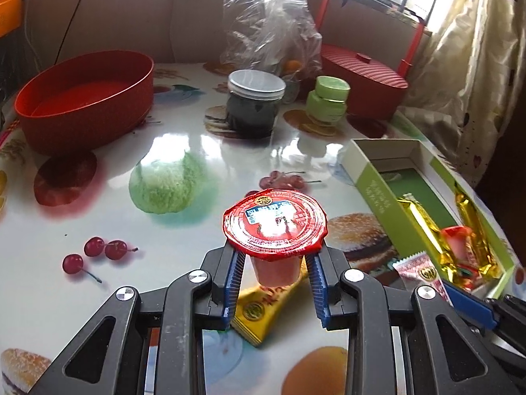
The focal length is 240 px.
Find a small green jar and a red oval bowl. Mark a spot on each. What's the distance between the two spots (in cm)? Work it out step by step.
Small green jar: pixel (326, 105), depth ≈ 33.6 cm
Red oval bowl: pixel (90, 98), depth ≈ 29.0 cm
Offset across the image ≈ 36.0 cm
Depth offset = 33.6 - 29.0 = 4.6 cm
Total distance = √(offset across the image² + depth offset²) = √(36.0² + 4.6²) = 36.3 cm
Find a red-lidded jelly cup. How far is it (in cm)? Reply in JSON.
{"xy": [275, 226], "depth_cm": 10.5}
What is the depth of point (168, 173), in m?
0.23
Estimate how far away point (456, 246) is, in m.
0.19
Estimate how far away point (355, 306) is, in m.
0.07
